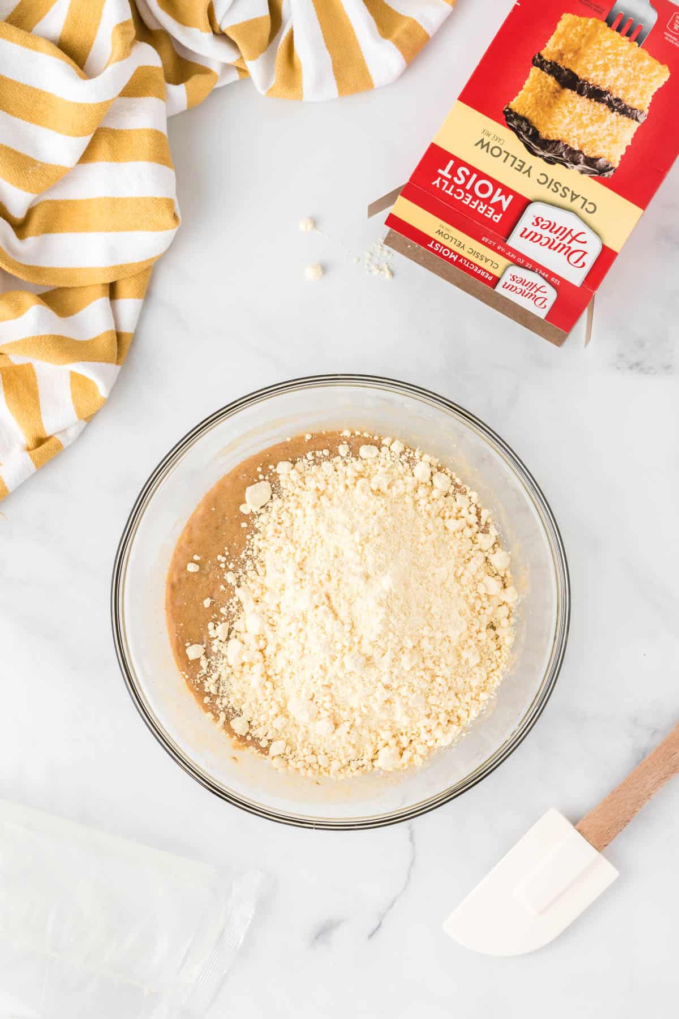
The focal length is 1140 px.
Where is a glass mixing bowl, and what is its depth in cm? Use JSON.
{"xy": [253, 436], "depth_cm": 68.7}
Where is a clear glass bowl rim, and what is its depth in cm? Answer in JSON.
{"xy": [510, 463], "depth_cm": 67.2}
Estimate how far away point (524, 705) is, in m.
0.676
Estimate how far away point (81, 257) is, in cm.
66.5
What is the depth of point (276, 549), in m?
0.641
